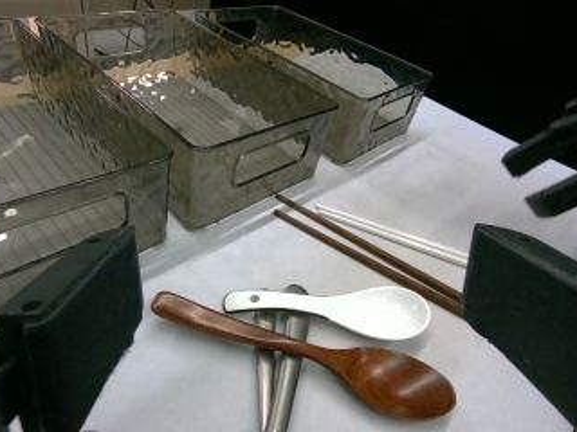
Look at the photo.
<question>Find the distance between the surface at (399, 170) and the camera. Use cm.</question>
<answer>approximately 43.6 cm</answer>
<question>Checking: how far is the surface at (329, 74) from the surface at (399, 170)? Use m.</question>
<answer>approximately 0.199 m</answer>
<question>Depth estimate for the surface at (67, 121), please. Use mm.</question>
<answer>approximately 350 mm</answer>
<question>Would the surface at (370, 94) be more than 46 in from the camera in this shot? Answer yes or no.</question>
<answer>no</answer>
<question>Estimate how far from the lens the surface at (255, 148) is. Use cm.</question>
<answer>approximately 29.0 cm</answer>
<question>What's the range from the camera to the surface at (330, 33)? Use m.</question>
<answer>approximately 0.527 m</answer>
